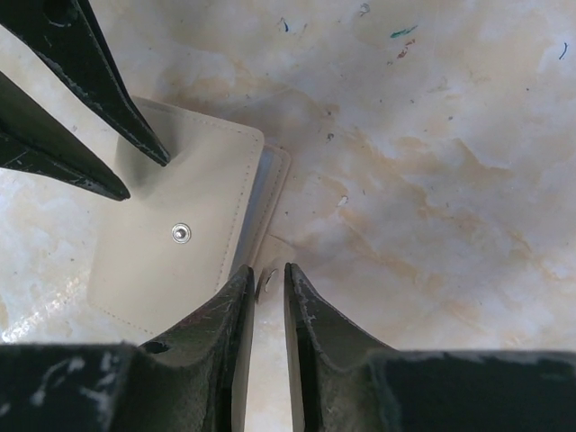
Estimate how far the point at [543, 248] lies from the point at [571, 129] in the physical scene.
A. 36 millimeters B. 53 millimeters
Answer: B
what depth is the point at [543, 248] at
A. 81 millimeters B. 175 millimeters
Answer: B
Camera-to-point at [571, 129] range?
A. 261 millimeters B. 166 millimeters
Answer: B
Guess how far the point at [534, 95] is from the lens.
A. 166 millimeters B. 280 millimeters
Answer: A
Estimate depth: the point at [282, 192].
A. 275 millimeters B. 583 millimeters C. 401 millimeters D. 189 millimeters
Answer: D
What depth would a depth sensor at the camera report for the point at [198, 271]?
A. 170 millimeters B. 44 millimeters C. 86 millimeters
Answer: A
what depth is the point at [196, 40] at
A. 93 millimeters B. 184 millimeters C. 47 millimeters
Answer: B
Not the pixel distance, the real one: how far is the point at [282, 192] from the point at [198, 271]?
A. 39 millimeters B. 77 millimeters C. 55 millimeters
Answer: C
